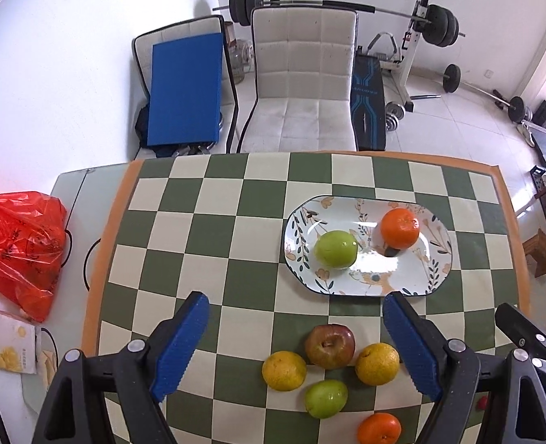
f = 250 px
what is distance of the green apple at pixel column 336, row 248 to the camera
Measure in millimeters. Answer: 326 mm.
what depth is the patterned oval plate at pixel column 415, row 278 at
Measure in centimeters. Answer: 34.1 cm.
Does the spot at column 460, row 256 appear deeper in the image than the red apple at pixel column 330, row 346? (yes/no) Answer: Yes.
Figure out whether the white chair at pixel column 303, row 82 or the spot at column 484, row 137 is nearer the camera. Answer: The white chair at pixel column 303, row 82.
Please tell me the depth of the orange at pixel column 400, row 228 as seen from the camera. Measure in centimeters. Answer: 33.3 cm.
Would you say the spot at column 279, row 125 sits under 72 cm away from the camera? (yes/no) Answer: No.
